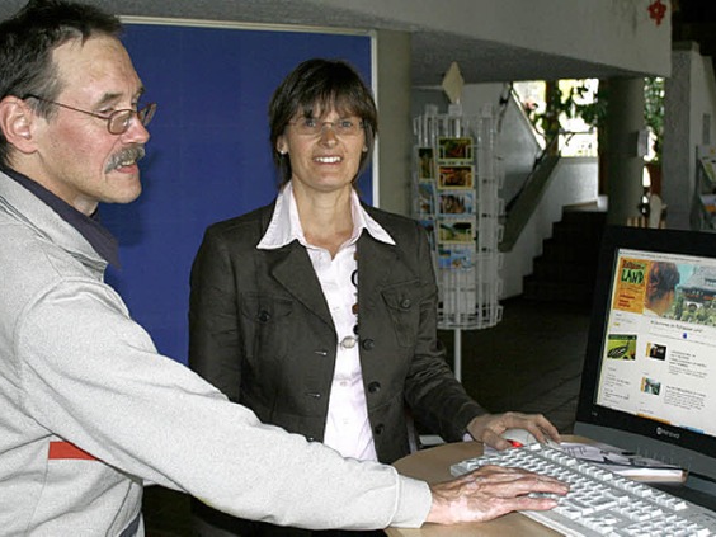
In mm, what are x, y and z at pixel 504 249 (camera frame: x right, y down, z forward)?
(1684, -219, 10260)

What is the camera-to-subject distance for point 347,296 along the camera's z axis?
229 centimetres

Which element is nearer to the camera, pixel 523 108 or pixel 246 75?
pixel 246 75

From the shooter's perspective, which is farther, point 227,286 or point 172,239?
point 172,239

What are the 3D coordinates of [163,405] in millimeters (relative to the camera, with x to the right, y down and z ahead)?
(-266, 187, 1227)

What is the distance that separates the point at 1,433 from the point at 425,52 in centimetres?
464

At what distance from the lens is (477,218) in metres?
4.88

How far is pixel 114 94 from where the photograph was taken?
142cm

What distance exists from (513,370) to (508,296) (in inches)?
139

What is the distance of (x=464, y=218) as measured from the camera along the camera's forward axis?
15.7 ft

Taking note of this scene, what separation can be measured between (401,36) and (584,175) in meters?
8.58

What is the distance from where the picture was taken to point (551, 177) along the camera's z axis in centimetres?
1135

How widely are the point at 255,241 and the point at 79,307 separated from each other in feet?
3.60

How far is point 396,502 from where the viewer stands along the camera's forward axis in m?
1.37

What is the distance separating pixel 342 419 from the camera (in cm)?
220

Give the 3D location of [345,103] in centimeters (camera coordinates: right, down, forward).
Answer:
(-3, -43, 231)

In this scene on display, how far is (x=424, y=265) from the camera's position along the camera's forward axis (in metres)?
2.42

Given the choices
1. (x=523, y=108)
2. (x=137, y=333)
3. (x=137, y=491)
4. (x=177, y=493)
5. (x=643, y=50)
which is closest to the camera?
(x=137, y=333)

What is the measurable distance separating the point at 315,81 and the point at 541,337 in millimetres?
6362

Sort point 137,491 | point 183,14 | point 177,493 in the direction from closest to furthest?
point 137,491, point 183,14, point 177,493

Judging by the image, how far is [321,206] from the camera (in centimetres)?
235

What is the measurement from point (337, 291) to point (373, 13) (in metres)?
1.95

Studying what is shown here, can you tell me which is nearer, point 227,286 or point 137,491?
point 137,491
